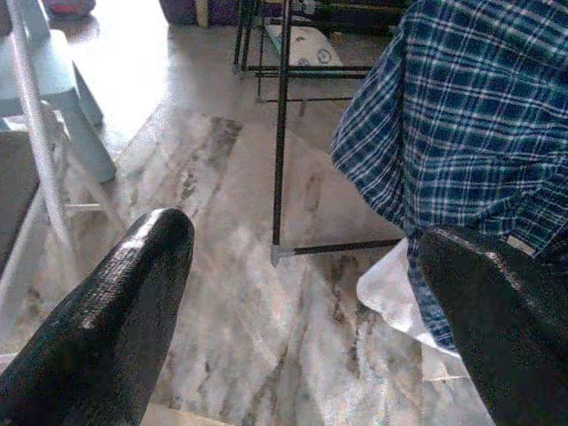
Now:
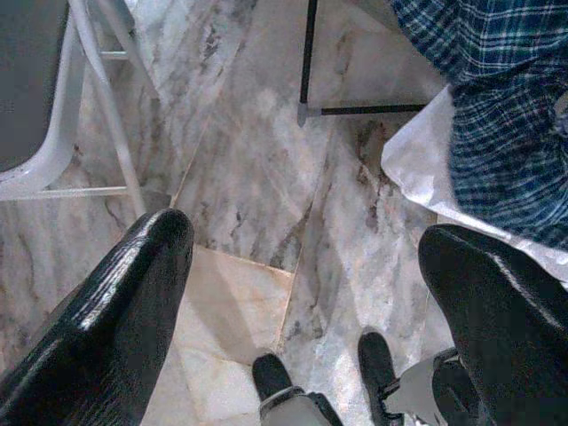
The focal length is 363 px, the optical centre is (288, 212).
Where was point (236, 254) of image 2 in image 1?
[203, 413]
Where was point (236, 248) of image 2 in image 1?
[204, 405]
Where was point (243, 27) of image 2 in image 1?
[219, 172]
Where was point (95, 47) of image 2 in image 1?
[61, 212]
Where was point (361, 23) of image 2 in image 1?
[328, 165]
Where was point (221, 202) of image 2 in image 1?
[189, 351]
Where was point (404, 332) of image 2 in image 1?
out of view
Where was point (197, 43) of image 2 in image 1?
[174, 187]
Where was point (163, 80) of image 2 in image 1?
hidden
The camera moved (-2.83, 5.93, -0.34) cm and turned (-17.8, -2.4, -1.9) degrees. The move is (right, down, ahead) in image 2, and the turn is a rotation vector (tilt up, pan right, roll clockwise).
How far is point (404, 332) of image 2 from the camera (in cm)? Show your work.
In image 1: out of view, so can't triangulate
Estimated depth ≈ 76.3 cm
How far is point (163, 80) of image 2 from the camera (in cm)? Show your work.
In image 1: hidden, so can't triangulate
Estimated depth ≈ 89.0 cm
